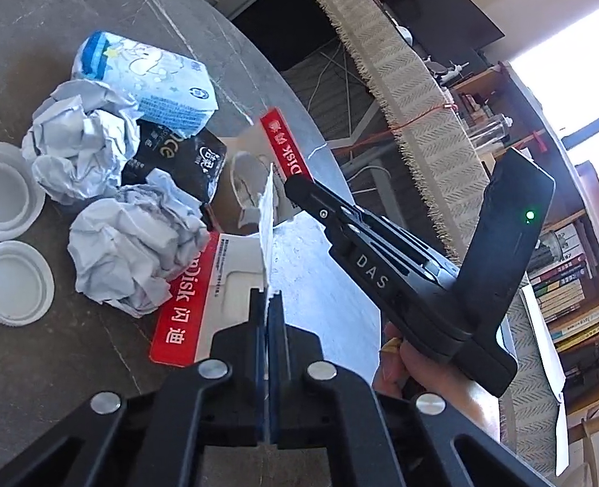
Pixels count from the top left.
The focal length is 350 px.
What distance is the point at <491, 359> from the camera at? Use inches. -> Approximately 5.8 in
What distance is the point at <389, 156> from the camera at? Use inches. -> Approximately 47.6 in
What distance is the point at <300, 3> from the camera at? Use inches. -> Approximately 51.1 in
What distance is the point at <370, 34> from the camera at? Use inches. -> Approximately 38.7 in
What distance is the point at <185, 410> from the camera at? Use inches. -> Approximately 2.7 in
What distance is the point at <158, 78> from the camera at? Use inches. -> Approximately 5.8 in
